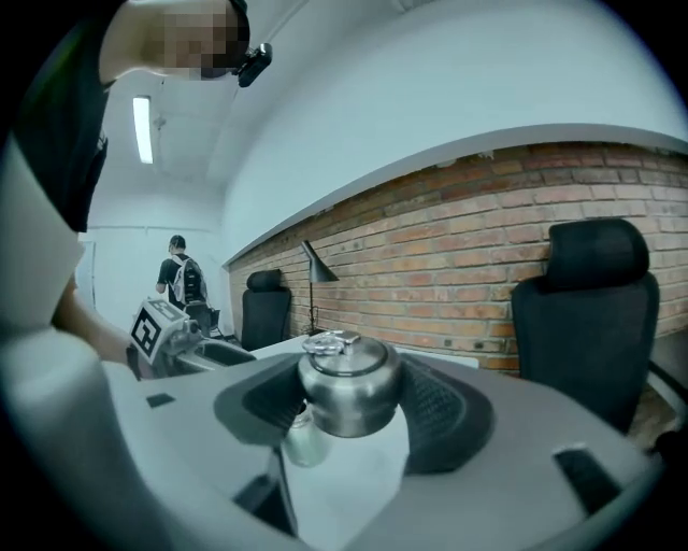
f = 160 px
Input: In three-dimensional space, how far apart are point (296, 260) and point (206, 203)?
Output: About 307.7 cm.
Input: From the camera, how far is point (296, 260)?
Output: About 111.3 cm.
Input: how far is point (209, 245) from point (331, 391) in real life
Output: About 369.6 cm.
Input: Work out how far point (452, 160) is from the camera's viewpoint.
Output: About 47.6 cm.
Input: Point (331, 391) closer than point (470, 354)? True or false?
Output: True.
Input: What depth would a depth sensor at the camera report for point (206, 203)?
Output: About 246.5 cm.
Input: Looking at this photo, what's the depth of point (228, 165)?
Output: About 222.5 cm.
